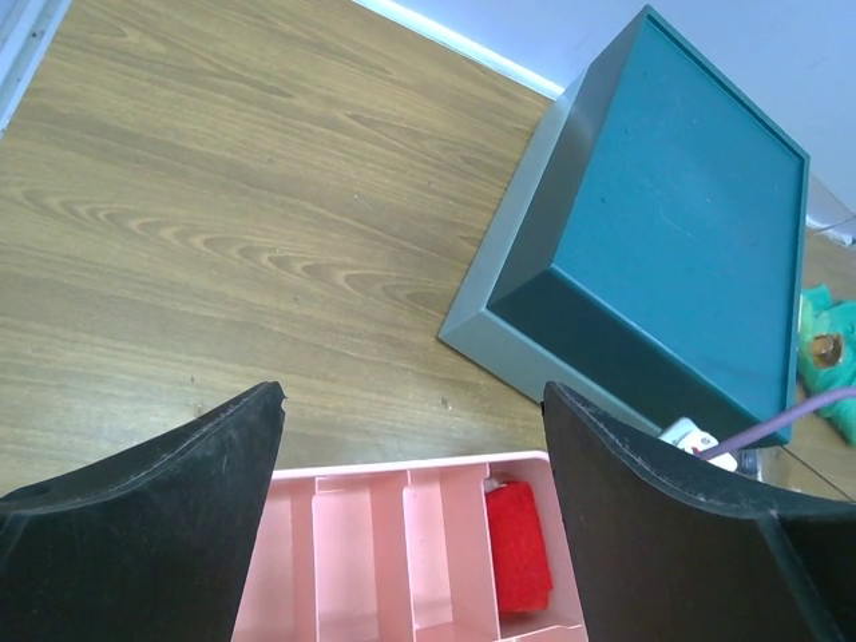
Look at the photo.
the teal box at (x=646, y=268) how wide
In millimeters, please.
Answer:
That'd be about 275 mm.
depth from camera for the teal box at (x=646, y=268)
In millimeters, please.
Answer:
That's 367 mm.
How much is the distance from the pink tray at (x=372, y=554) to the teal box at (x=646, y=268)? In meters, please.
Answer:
I get 0.286 m.
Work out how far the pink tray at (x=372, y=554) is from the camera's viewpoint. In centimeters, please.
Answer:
Depth: 38.4 cm.
